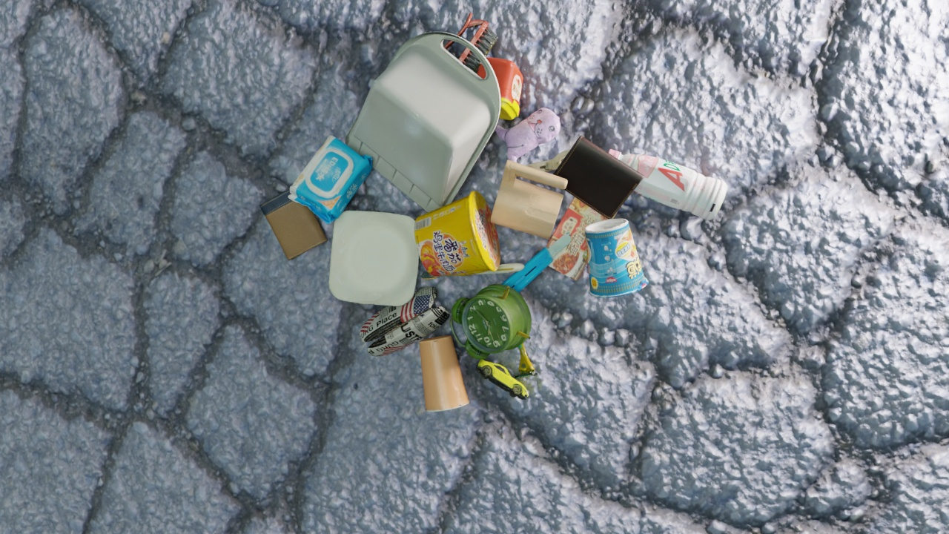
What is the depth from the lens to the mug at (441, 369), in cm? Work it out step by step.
Edges: (431, 337), (448, 410)
Real span across the view ≈ 13.0 cm
Apparent span = √((448 − 431)² + (410 − 337)²) = 75 px
Focal length ≈ 680 px
Depth = focal length × real span ÷ apparent span = 680 × 13.0 ÷ 75 = 117.9 cm
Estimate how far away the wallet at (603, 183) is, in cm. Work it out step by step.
Edges: (564, 156), (626, 199)
Real span across the view ≈ 12.2 cm
Apparent span = √((626 − 564)² + (199 − 156)²) = 75 px
Depth = focal length × real span ÷ apparent span = 680 × 12.2 ÷ 75 = 110.6 cm
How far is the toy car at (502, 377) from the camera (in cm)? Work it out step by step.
Edges: (478, 361), (529, 394)
Real span across the view ≈ 10.6 cm
Apparent span = √((529 − 478)² + (394 − 361)²) = 61 px
Depth = focal length × real span ÷ apparent span = 680 × 10.6 ÷ 61 = 118.2 cm
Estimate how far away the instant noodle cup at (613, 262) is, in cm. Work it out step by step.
Edges: (616, 218), (616, 296)
Real span across the view ≈ 12.7 cm
Apparent span = 296 − 218 = 78 px
Depth = focal length × real span ÷ apparent span = 680 × 12.7 ÷ 78 = 110.7 cm
